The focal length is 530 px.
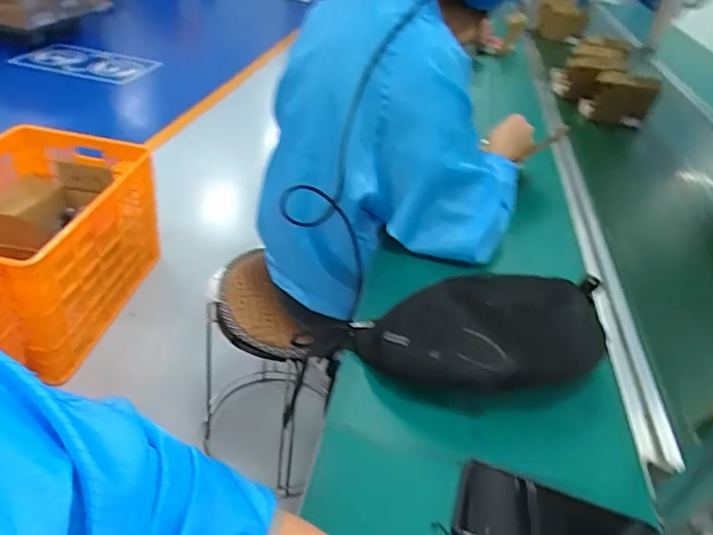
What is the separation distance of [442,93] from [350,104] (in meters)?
0.117

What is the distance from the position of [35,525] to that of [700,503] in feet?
1.528

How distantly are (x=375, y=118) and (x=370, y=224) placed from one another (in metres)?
0.166

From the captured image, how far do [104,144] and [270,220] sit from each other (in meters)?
1.005

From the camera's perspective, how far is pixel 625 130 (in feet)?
5.139

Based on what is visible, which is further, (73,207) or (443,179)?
(73,207)

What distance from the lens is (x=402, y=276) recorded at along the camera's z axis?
0.775 metres

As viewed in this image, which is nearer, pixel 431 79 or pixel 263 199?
pixel 431 79

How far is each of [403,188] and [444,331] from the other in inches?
9.60

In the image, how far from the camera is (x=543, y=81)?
1759mm

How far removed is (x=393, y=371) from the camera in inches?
21.54

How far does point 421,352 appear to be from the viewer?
0.545 m

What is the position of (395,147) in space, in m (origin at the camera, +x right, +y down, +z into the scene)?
(0.050, -0.153, 0.677)

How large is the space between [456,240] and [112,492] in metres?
0.568

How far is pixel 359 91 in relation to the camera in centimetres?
64.3

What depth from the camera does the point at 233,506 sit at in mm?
314

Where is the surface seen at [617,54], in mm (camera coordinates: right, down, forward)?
(988, -809, 2068)

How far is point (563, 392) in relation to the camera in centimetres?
56.2

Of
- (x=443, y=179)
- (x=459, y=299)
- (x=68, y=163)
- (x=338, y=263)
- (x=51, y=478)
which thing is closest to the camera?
(x=51, y=478)

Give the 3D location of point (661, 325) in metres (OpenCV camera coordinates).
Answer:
(0.883, 0.168, 1.589)

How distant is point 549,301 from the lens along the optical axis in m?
0.602

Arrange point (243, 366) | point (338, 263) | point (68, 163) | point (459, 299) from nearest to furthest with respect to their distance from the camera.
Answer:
point (459, 299), point (338, 263), point (243, 366), point (68, 163)

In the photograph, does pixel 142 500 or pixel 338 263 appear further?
pixel 338 263
